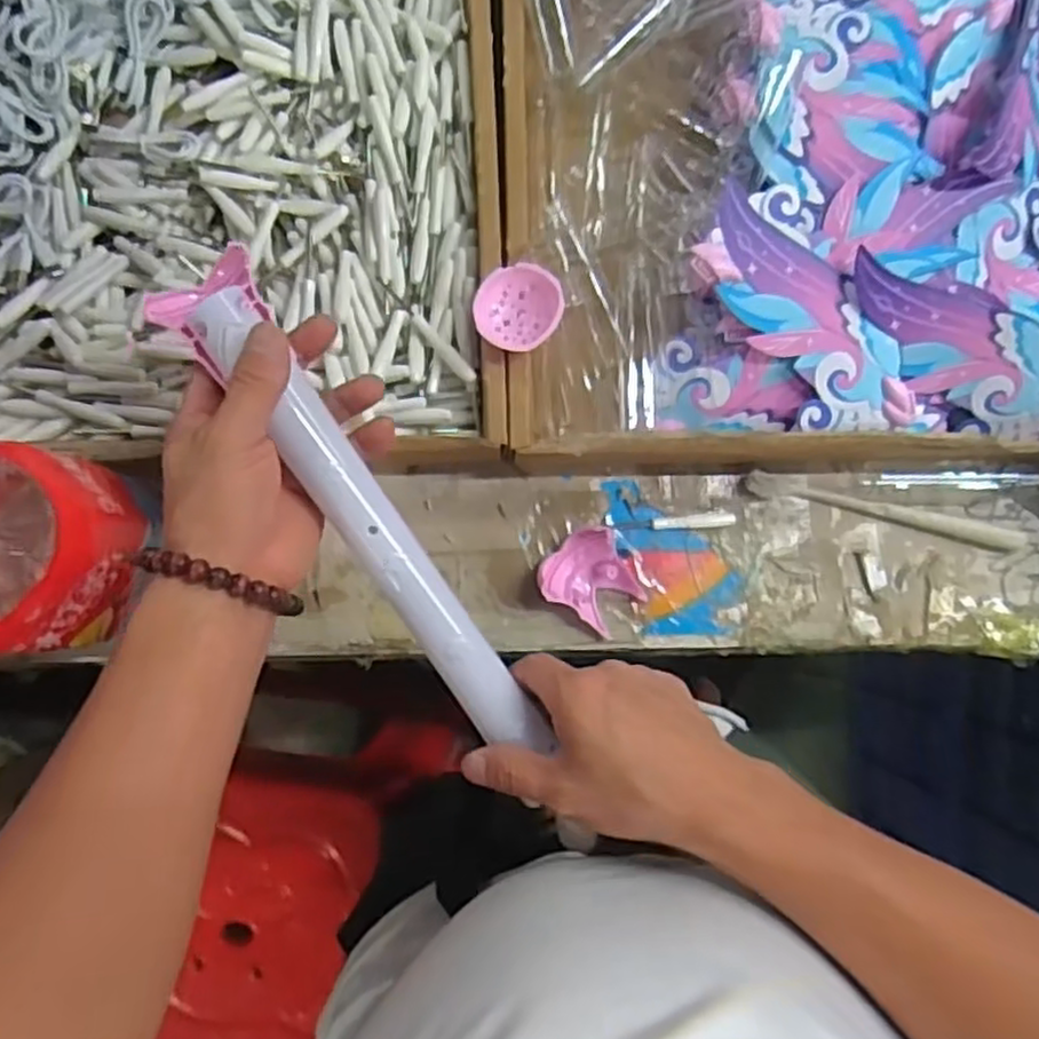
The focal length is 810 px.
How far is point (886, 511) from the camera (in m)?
0.502
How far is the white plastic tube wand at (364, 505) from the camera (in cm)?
38.4
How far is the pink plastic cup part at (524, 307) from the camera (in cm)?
45.8
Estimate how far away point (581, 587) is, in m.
0.489
